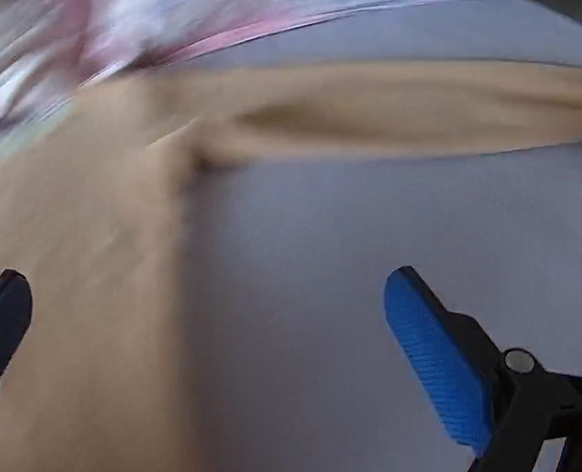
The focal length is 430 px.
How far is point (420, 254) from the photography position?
0.203 meters

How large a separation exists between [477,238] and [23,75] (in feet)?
1.472

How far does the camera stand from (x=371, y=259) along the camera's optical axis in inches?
8.11

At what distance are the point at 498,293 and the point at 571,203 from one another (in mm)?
78

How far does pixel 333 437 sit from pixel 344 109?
0.223 meters

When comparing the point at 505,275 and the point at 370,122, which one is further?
the point at 370,122

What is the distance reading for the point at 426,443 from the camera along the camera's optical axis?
141 millimetres

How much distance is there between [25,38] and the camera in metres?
0.359

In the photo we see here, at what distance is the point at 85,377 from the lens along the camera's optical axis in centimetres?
17.7

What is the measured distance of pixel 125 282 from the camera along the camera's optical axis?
0.215m

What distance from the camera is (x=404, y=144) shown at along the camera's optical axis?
25.9cm

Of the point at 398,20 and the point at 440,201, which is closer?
the point at 440,201

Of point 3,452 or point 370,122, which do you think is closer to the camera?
point 3,452

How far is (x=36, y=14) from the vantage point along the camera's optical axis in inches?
13.96

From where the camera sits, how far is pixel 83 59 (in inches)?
16.03

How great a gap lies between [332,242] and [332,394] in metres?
0.082

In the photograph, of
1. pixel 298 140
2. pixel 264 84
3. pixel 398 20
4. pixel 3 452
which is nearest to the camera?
pixel 3 452

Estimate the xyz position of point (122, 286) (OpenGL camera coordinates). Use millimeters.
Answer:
(-88, -29, -213)

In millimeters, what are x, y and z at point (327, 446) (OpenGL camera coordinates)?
(17, -80, -147)

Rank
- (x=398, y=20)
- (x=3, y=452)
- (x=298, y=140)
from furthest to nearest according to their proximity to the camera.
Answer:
(x=398, y=20) → (x=298, y=140) → (x=3, y=452)

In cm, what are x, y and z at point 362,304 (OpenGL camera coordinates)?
(3.2, -3.1, -19.0)

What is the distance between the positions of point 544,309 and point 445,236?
0.065m

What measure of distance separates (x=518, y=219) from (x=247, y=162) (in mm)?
173
